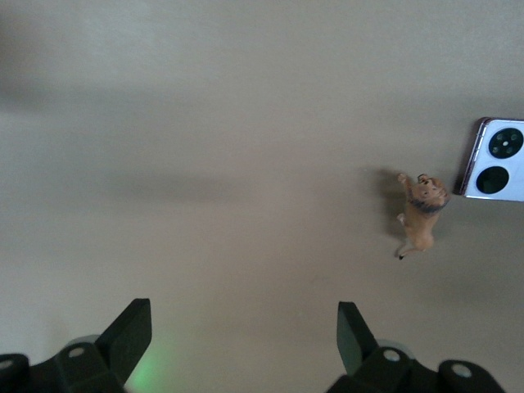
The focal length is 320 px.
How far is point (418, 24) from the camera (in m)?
0.303
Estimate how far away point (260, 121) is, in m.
0.358
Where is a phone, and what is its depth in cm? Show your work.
Position in the image: (494, 176)
Endpoints: (490, 199), (495, 118)
Size in pixels = sqrt((495 - 490)**2 + (199 - 118)**2) = 81 px
Actual size ~ 8.7 cm
Depth = focal length * actual size / size in pixels = 320 * 8.7 / 81 = 34.4 cm
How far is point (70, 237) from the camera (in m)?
0.454
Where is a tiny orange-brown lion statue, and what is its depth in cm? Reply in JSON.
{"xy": [426, 196], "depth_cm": 29.5}
